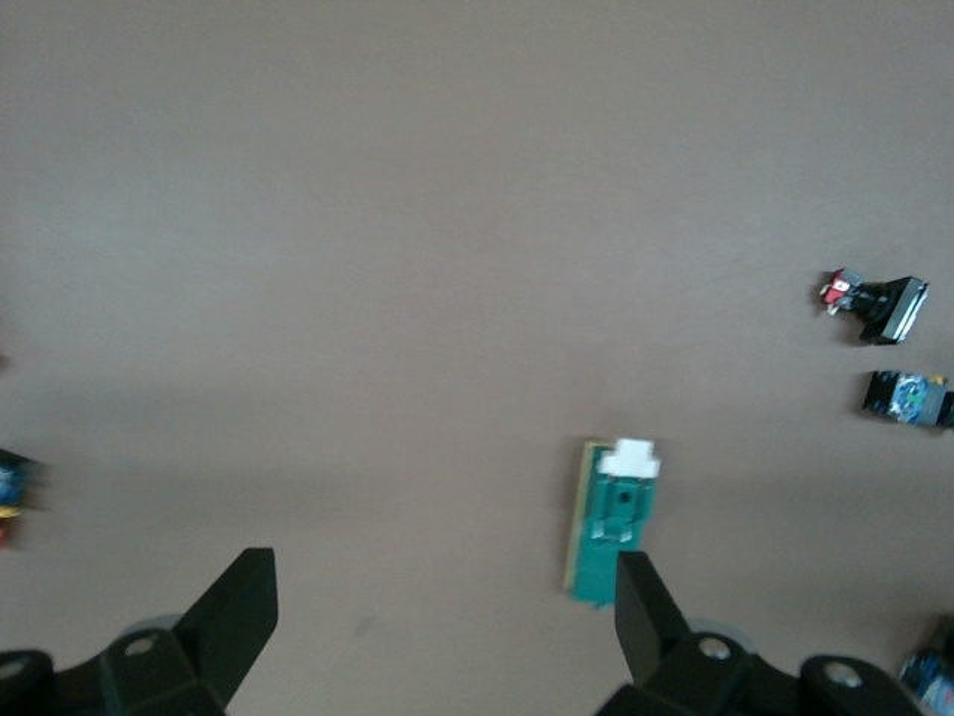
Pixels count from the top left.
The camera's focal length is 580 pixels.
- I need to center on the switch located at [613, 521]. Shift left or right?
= right
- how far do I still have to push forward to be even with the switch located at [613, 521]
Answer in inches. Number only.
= 10.0
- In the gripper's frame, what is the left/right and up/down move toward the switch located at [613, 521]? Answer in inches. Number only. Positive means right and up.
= [4.2, -3.0]
